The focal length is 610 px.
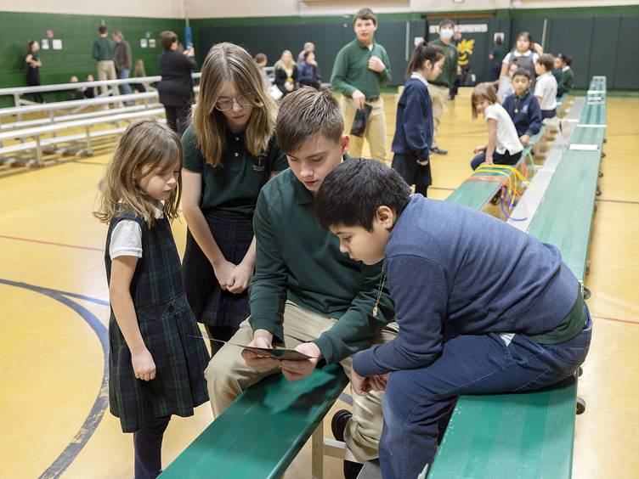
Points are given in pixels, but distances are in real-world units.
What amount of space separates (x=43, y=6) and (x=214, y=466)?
16.5 m

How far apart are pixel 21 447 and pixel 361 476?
1484 millimetres

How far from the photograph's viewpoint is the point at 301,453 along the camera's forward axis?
2.53 metres

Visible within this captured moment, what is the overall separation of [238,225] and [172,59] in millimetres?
6852

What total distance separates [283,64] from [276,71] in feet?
1.58

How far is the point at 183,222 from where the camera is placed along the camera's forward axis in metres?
6.08

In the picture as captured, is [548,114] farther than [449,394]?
Yes

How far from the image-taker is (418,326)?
1571mm

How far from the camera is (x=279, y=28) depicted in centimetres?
1975

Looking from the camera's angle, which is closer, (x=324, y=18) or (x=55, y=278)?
(x=55, y=278)

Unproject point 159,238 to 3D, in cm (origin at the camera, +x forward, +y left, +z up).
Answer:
(205, 54, 0)

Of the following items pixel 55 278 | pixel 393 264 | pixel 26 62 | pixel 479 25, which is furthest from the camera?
pixel 479 25

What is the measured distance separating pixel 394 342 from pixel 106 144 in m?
10.1

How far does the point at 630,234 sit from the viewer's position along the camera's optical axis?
5.52 meters

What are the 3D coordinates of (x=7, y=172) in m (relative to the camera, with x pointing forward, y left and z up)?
(8.41, 4.30, 0.92)

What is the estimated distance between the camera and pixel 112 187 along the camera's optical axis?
6.46ft

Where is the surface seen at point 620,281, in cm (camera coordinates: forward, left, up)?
(444, -216, -30)

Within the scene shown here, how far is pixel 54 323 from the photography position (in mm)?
3740

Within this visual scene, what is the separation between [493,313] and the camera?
162 cm

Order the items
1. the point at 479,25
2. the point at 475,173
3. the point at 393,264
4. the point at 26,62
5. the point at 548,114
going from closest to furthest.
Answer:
the point at 393,264
the point at 475,173
the point at 548,114
the point at 26,62
the point at 479,25

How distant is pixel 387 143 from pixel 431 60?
481 cm

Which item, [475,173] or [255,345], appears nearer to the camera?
[255,345]

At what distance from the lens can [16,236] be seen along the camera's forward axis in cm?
553
